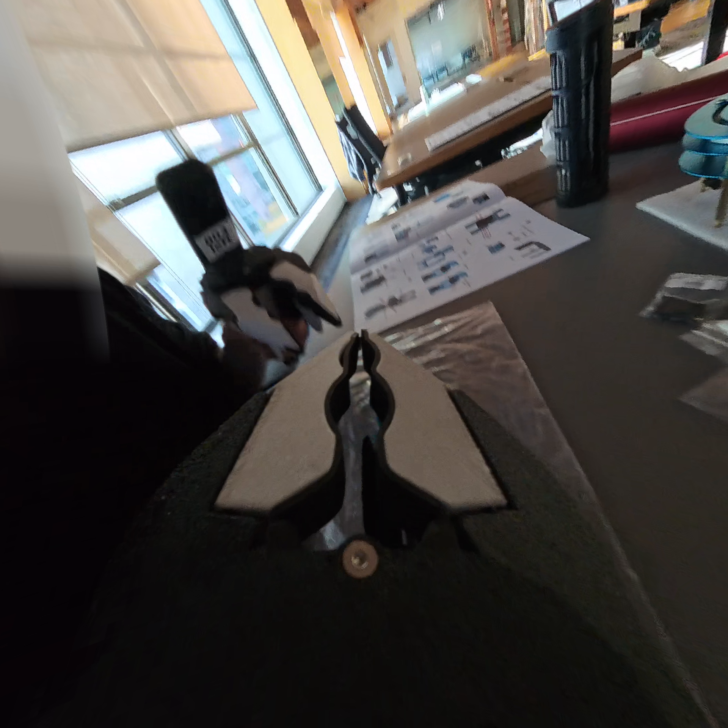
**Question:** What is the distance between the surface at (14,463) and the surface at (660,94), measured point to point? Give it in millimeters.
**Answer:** 752

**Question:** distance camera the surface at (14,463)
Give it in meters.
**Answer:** 0.218

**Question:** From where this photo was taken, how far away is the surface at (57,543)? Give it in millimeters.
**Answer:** 229

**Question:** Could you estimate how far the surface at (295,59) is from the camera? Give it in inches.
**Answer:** 144.1

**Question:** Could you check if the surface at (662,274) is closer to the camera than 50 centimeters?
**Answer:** Yes.

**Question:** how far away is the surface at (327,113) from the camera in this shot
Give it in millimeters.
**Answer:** 3997

